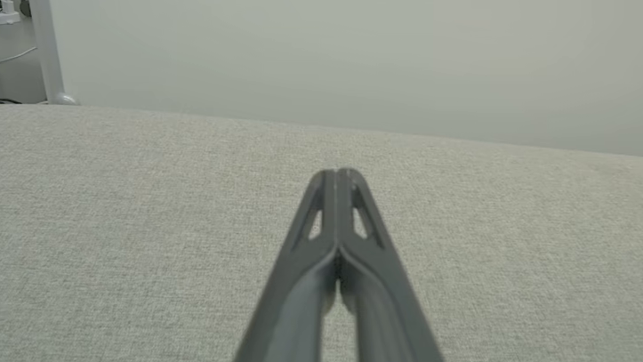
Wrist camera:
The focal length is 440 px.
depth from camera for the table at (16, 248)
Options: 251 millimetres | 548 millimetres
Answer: 251 millimetres
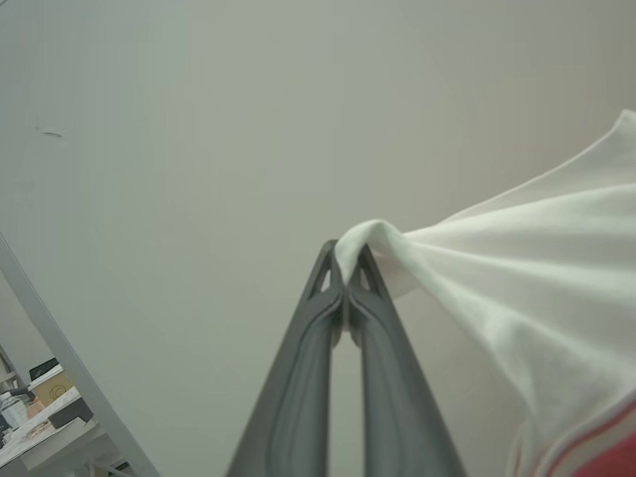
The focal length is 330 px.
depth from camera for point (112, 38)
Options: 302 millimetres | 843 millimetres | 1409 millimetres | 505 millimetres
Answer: 302 millimetres
